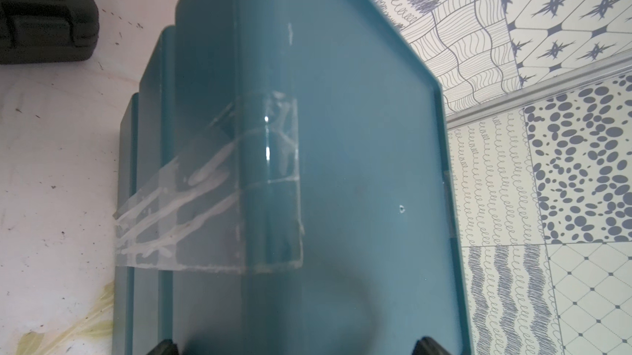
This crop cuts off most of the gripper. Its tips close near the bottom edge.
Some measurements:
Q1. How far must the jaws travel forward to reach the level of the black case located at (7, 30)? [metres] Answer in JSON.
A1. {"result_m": 0.130}

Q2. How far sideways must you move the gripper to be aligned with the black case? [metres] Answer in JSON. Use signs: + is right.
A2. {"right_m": -0.188}

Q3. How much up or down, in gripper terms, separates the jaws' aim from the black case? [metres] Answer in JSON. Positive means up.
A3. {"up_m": 0.115}

